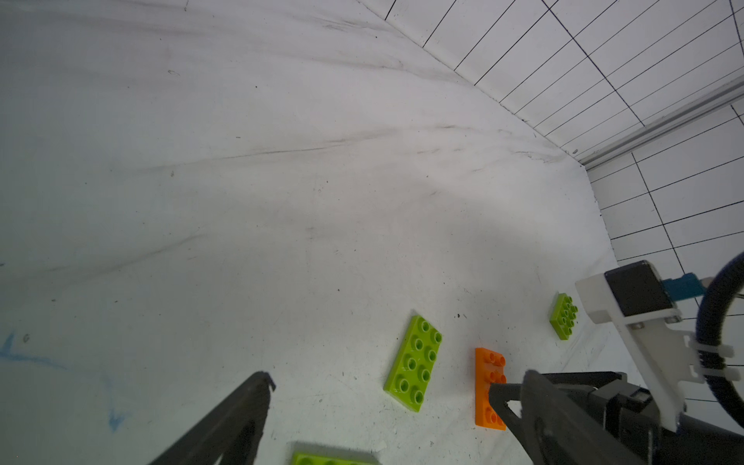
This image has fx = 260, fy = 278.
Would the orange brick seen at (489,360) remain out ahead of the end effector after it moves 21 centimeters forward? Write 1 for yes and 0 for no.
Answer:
0
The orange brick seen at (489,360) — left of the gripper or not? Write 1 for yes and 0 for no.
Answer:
0
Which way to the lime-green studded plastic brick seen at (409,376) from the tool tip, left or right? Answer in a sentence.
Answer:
Relative to the gripper, the lime-green studded plastic brick seen at (409,376) is on the right.
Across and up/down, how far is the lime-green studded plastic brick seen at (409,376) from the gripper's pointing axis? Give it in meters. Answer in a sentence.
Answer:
The sideways and vertical offset from the gripper's axis to the lime-green studded plastic brick seen at (409,376) is 0.021 meters to the right and 0.103 meters down.
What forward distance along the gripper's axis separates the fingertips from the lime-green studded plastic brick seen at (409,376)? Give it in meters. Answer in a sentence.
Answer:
Only counting the approach direction, the lime-green studded plastic brick seen at (409,376) is forward of the fingertip plane by 0.076 meters.
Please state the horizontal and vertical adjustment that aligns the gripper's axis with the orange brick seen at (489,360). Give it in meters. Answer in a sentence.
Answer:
The sideways and vertical offset from the gripper's axis to the orange brick seen at (489,360) is 0.107 meters to the right and 0.139 meters down.
